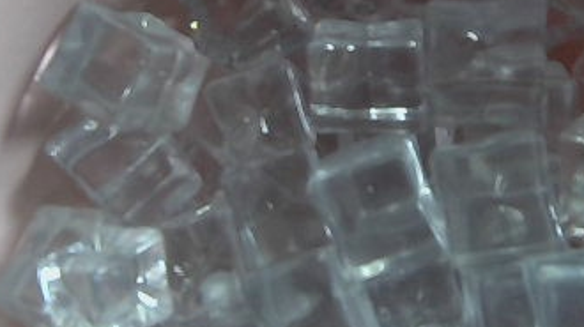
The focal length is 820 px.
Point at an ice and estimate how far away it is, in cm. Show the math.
Location: (122, 66)
Edge pixels: (61, 35), (193, 102)
Span in pixels = √((193 − 61)² + (102 − 35)²) = 148 px
True span ≈ 2.9 cm
Distance from the camera = focal length × true span ÷ span in pixels = 820 × 2.9 ÷ 148 = 16.1 cm
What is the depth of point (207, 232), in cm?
17.1
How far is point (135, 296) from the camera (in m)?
0.160
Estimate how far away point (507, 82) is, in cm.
16.6
